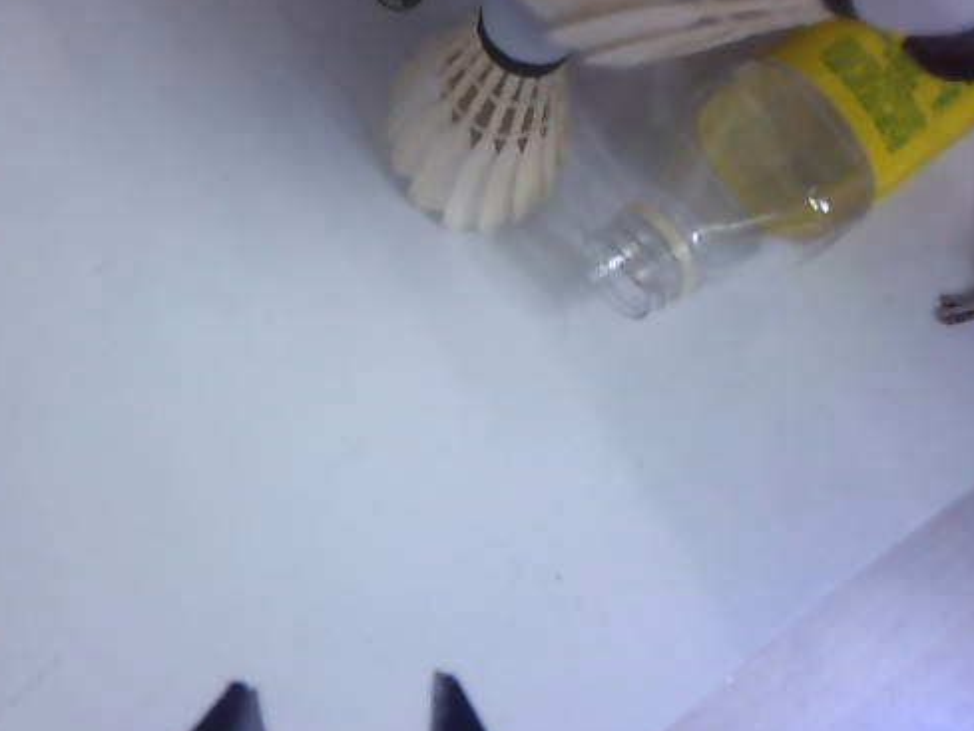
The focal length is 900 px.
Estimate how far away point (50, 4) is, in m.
0.279
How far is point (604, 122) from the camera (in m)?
0.302
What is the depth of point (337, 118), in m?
0.287
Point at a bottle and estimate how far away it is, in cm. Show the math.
Position in the image: (825, 122)
Edges: (721, 82), (841, 231)
Apparent size = sqrt((841 - 721)^2 + (231 - 82)^2) = 191 px
True size ≈ 5.6 cm
Depth = focal length * true size / apparent size = 900 * 5.6 / 191 = 26.4 cm
